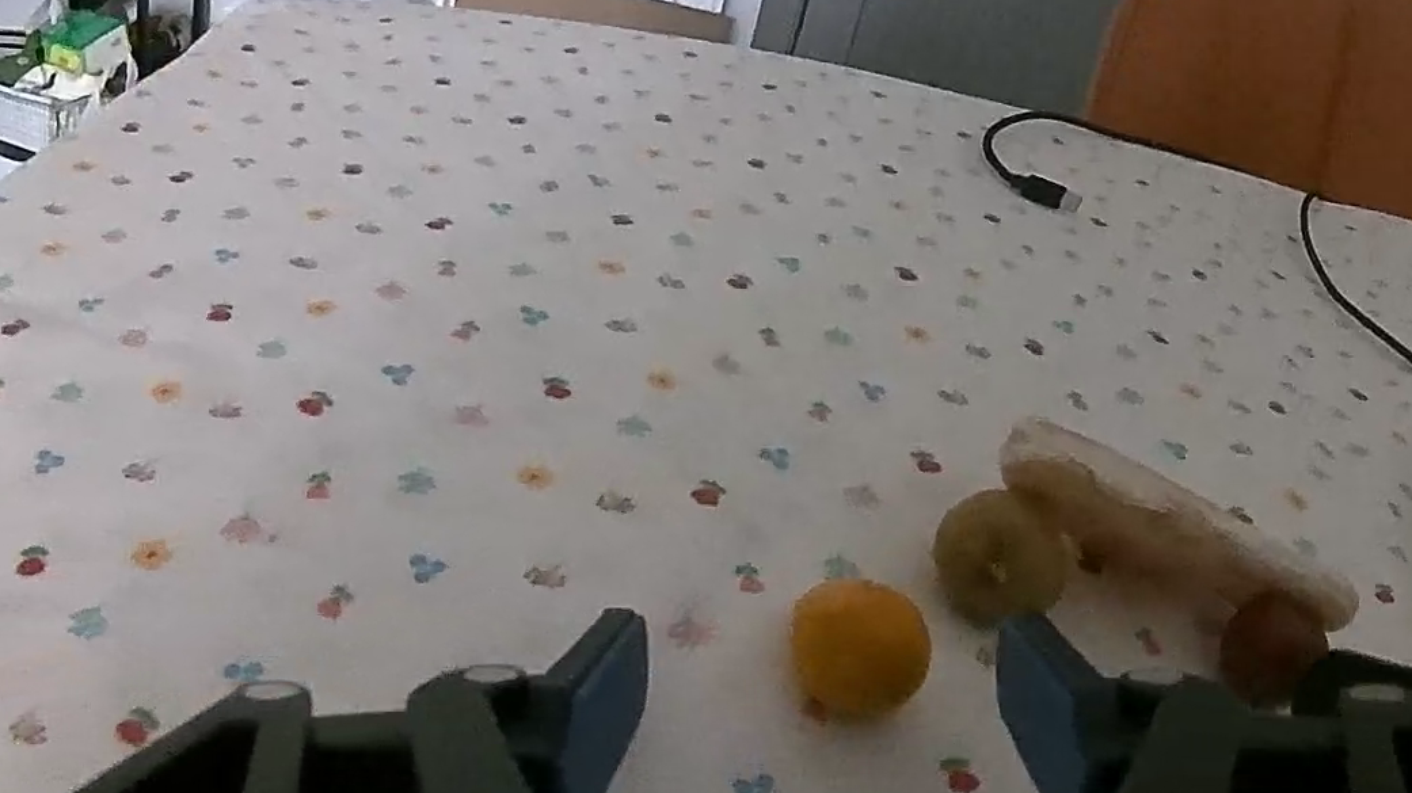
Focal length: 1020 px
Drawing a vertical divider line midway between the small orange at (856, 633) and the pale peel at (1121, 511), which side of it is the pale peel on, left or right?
right

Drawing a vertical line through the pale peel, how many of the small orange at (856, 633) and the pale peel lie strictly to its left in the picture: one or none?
one

